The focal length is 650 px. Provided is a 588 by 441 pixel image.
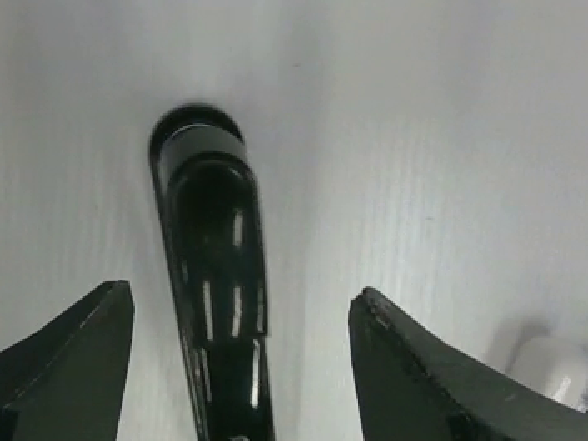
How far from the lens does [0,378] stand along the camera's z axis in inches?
3.43

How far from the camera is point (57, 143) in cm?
23.6

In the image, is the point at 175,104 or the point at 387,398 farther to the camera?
the point at 175,104

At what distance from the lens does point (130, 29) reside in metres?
0.233

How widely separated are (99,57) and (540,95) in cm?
17.4

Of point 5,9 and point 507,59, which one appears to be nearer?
point 5,9

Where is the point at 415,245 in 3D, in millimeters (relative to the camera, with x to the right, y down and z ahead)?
(49, 10, 271)

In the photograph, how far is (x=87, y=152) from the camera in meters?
0.239

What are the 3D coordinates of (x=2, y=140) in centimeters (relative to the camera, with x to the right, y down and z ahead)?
(-10.8, -3.0, 23.2)

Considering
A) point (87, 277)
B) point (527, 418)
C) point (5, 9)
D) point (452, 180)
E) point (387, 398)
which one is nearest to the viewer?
point (527, 418)

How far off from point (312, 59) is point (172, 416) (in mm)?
155

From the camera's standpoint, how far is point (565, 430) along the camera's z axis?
74mm

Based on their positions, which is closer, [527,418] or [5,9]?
[527,418]

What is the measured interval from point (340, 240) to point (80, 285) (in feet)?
0.343

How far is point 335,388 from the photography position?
0.910ft

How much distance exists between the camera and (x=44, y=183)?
0.238 meters

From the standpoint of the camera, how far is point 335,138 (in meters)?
0.256

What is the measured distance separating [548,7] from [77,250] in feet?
0.678

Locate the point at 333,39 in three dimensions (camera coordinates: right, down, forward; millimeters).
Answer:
(15, -69, 249)

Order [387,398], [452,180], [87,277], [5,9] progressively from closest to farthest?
[387,398] < [5,9] < [87,277] < [452,180]

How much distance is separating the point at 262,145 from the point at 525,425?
0.612 feet

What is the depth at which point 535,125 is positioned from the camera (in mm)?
271

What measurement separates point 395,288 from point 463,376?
0.589 ft
